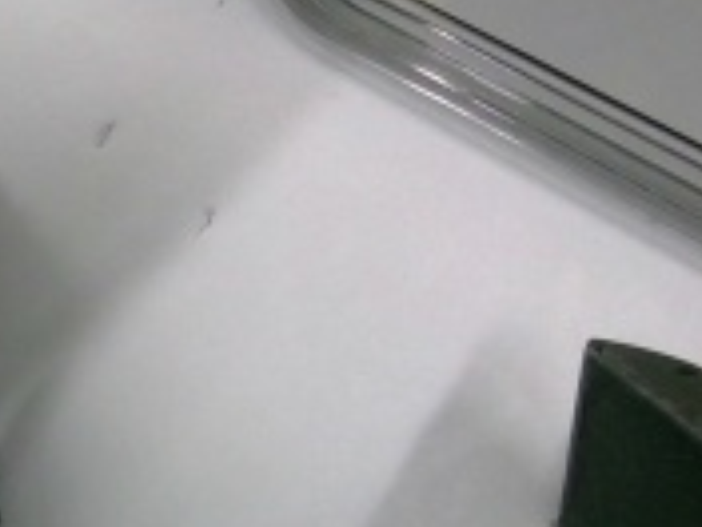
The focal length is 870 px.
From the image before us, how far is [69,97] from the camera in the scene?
0.13m

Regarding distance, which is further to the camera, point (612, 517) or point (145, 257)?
point (145, 257)

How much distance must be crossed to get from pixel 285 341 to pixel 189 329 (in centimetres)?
1.3

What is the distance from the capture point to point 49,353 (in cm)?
10.6

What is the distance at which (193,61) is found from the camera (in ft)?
0.46

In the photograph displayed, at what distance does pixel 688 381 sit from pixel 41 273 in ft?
0.26

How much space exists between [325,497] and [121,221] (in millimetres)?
48

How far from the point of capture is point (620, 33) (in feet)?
0.51

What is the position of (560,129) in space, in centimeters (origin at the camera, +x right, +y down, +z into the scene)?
(3.1, -2.0, 14.1)

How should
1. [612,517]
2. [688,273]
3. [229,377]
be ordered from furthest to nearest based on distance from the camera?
[688,273] → [229,377] → [612,517]

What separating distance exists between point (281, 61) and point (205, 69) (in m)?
0.01

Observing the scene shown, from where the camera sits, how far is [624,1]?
0.531ft

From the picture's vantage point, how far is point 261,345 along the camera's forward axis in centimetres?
11.2

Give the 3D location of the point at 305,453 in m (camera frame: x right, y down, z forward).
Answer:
(-0.006, 0.023, 0.105)

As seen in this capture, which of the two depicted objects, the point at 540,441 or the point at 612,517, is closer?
the point at 612,517

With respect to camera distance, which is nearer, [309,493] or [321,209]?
[309,493]

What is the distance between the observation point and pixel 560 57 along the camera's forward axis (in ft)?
0.49

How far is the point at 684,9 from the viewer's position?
0.533ft

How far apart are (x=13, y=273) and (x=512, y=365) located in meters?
0.07

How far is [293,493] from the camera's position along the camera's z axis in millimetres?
101

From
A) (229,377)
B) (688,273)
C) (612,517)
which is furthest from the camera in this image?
(688,273)

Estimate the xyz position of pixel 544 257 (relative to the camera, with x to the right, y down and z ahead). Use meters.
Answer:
(0.026, 0.000, 0.128)
